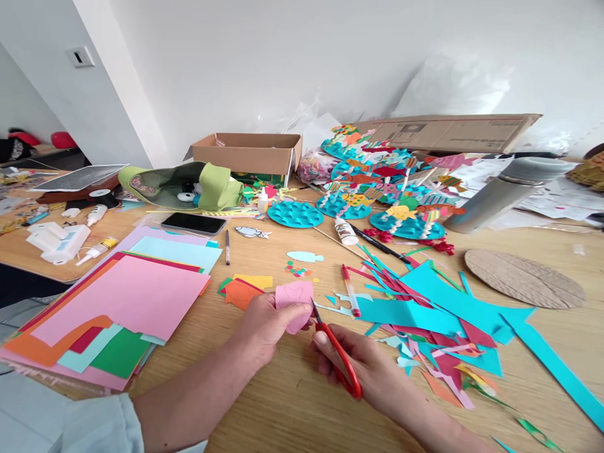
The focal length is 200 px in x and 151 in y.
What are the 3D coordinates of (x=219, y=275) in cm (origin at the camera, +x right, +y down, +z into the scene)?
(-15.8, 12.8, 36.0)

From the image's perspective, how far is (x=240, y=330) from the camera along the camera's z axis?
0.223 m

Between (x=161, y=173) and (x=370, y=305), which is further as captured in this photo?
(x=161, y=173)

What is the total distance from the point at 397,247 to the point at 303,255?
20.8 centimetres

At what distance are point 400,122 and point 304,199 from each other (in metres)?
0.532

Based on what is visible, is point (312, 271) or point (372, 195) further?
point (372, 195)

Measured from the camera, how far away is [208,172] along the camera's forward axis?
34.2cm

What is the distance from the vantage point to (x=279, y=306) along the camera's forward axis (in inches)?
10.82

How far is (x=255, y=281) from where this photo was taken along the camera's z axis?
367 millimetres

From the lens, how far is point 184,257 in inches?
14.48

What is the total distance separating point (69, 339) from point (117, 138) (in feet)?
4.198

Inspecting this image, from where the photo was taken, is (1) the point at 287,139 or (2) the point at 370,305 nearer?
(2) the point at 370,305

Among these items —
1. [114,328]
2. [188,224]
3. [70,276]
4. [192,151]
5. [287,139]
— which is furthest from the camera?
[287,139]

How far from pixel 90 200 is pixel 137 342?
0.640 metres

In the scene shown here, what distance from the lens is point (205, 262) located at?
1.200ft

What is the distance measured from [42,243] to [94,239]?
0.107m

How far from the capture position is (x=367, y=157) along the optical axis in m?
0.694

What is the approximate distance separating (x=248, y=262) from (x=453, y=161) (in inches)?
22.66

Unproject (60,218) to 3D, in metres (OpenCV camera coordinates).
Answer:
(-0.724, -0.033, 0.410)

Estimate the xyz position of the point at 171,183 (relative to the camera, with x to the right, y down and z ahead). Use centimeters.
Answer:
(-40.2, -17.9, 52.7)

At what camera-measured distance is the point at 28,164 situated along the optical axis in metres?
0.731

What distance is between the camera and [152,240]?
1.289 ft

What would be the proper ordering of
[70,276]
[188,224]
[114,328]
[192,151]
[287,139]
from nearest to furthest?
[114,328], [70,276], [188,224], [192,151], [287,139]
